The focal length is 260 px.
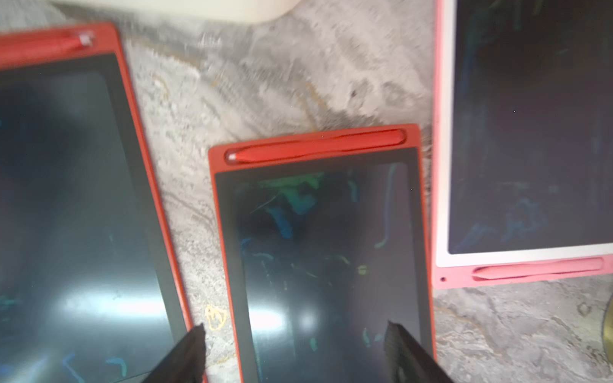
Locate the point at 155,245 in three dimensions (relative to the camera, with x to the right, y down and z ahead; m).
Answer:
(-0.095, 0.032, 0.155)

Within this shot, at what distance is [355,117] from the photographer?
0.178m

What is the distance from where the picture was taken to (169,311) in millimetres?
159

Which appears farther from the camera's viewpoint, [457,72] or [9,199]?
[457,72]

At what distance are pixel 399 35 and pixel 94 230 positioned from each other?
23.0cm

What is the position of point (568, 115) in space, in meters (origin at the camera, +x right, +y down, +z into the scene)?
(0.203, -0.055, 0.209)

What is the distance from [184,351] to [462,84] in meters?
0.220

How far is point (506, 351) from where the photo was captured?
0.704 feet

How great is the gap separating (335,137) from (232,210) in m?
0.081

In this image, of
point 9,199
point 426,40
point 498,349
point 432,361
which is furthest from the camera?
point 498,349

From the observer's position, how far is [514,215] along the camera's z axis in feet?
0.668

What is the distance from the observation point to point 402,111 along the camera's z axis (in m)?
0.185

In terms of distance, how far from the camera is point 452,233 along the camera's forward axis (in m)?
0.194

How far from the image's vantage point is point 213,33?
15.6 centimetres

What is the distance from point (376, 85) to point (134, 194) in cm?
17.1

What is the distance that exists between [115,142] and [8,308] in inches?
4.32

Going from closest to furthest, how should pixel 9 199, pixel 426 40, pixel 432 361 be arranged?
pixel 432 361 < pixel 9 199 < pixel 426 40

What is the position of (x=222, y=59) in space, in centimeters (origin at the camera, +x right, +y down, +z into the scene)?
(-5.3, -7.7, 15.8)

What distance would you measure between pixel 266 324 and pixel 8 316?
0.152 m

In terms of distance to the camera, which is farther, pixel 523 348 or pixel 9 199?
pixel 523 348

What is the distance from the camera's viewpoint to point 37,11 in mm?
136

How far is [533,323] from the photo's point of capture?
0.718 feet

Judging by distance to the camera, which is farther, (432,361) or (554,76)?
(554,76)
